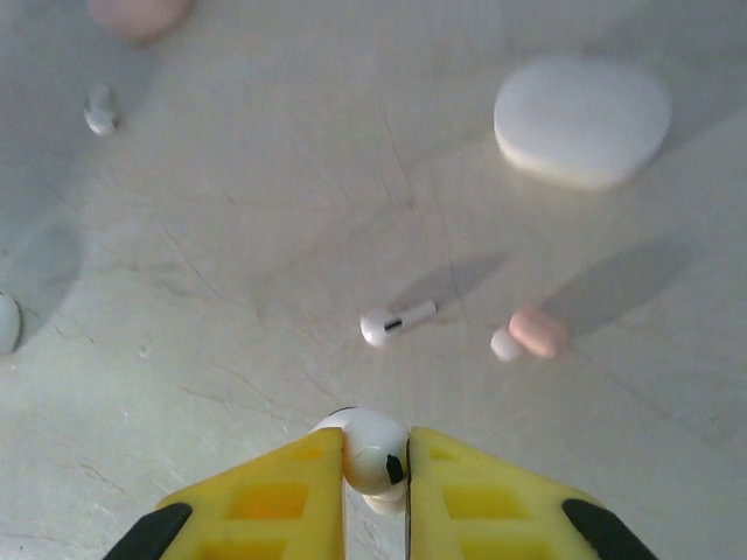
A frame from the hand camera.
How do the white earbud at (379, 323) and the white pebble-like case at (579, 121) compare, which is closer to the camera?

the white pebble-like case

